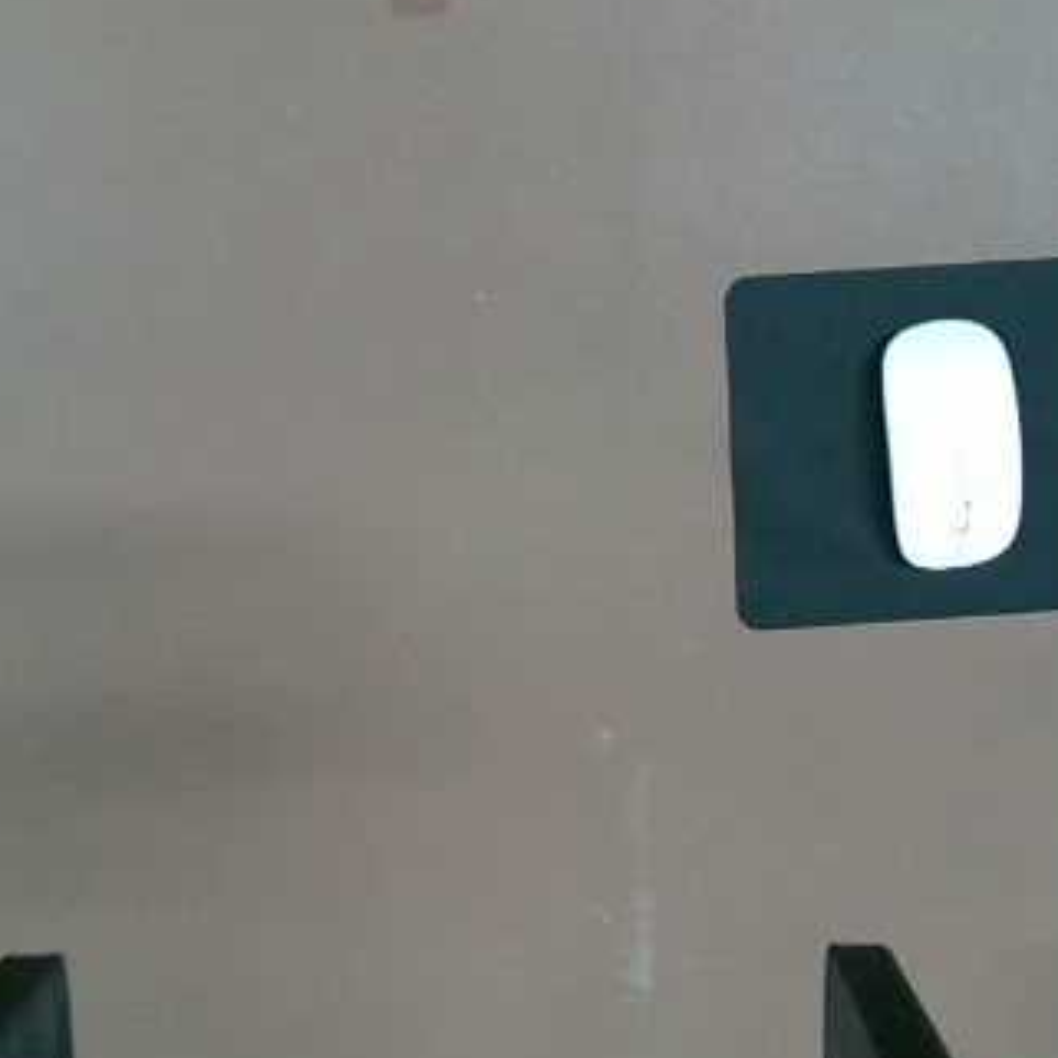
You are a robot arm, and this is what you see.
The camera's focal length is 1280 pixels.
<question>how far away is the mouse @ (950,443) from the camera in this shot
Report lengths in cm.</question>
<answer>around 56 centimetres</answer>
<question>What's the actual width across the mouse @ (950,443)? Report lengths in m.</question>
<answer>around 0.06 metres</answer>
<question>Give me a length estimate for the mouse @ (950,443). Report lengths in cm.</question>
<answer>around 11 centimetres</answer>
